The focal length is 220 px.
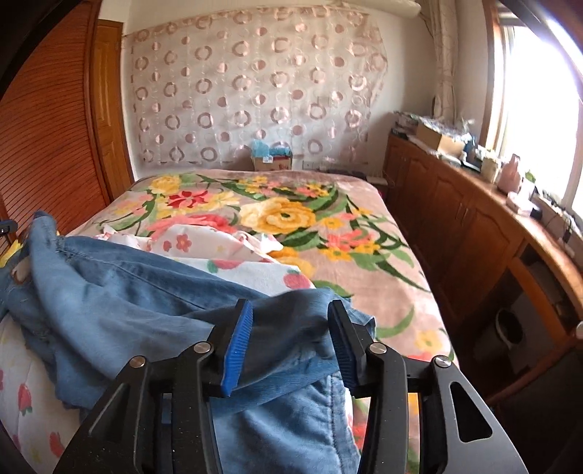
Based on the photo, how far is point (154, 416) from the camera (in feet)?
0.167

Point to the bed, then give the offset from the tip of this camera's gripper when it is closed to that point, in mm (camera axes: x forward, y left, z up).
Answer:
(328, 226), offset (663, -129, 117)

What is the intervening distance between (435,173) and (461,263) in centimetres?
58.5

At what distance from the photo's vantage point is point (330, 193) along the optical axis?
3.334 ft

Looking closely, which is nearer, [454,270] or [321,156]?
[454,270]

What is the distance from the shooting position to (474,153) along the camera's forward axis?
1053 mm

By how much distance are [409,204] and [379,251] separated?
1051 mm

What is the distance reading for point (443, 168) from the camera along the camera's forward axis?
1109 mm

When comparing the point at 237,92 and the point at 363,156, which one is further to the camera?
the point at 363,156

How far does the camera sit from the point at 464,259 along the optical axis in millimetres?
975

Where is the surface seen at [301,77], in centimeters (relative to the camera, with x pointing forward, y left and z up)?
(144.5, -8.5, 134.4)

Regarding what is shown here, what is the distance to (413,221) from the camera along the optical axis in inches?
57.56

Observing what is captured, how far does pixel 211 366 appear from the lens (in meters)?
0.071

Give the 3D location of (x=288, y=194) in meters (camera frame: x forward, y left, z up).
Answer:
(0.982, 0.006, 0.237)

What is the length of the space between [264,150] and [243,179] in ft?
2.398

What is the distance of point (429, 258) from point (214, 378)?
151.7 centimetres

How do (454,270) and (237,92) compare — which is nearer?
(454,270)

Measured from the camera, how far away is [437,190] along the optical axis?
46.89 inches

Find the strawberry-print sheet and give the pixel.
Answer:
(251, 272)
